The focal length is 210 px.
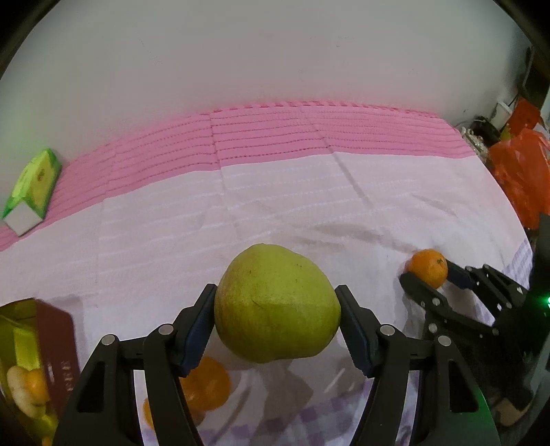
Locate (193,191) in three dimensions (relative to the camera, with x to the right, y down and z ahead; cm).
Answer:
(-8.7, -4.2, 20.9)

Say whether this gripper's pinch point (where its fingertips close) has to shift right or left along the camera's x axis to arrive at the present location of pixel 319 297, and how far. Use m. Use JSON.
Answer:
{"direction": "right", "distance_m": 0.020}

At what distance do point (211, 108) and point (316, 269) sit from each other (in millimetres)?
317

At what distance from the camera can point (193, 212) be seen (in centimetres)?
19.6

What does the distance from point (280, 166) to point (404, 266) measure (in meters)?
0.174

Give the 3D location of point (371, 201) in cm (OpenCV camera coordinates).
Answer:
(10.9, -3.4, 22.1)

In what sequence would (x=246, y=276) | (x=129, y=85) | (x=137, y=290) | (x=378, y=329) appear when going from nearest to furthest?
(x=378, y=329)
(x=246, y=276)
(x=137, y=290)
(x=129, y=85)

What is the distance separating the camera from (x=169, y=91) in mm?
242

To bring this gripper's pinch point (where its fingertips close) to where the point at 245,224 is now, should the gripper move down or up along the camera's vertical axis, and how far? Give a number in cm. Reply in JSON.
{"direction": "up", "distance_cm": 4.2}

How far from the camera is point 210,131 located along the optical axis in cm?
26.6

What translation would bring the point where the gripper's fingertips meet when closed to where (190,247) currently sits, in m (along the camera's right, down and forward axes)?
(-0.075, -0.021, 0.046)

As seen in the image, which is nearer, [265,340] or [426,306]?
[265,340]

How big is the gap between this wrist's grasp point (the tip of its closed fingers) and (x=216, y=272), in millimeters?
60

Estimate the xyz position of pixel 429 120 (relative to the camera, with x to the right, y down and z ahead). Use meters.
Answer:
(0.392, -0.284, 0.375)

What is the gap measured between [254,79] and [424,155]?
0.323m

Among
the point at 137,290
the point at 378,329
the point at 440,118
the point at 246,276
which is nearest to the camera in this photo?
the point at 378,329

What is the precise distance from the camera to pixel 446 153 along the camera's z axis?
32.5cm

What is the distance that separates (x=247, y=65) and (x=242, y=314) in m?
0.335

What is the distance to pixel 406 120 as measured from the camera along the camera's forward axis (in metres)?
0.351

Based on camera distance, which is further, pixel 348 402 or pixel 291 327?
pixel 348 402

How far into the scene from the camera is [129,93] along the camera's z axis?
211 millimetres

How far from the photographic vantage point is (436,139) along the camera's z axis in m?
0.344

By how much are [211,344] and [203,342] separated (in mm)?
64

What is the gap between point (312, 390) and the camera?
4.83 inches

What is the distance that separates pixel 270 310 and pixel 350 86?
419 millimetres

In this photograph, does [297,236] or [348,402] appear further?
[297,236]

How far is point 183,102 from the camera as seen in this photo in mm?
266
